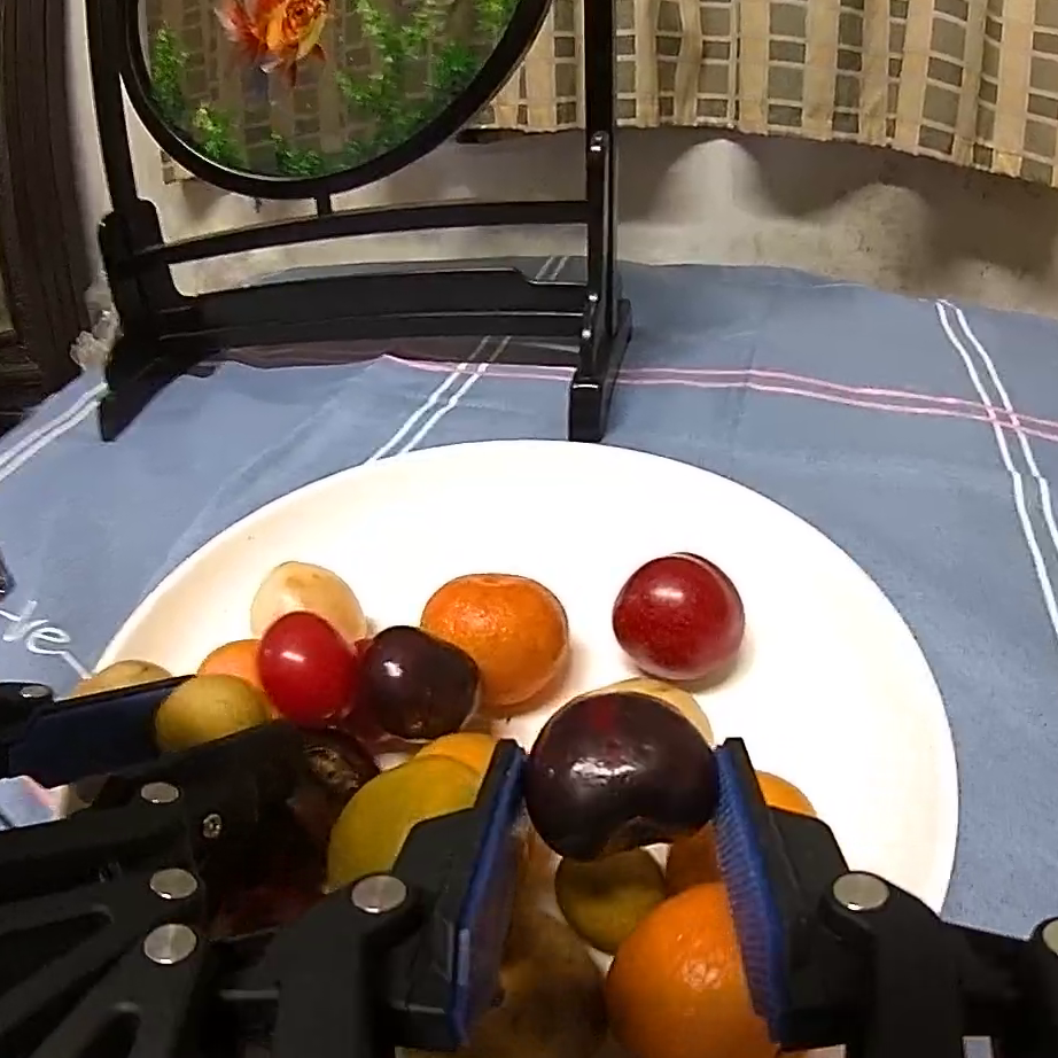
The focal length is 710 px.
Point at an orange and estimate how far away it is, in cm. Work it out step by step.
Pixel: (511, 627)
Opposite edges: (461, 576), (547, 687)
Apparent span = sqrt((547 - 461)^2 + (687 - 576)^2) = 140 px
Real span: about 4.1 cm
Distance from the camera = focal length * real span / apparent span = 710 * 4.1 / 140 = 20.8 cm
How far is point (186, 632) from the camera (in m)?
0.211
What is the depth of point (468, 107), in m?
0.307
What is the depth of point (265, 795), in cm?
12.9
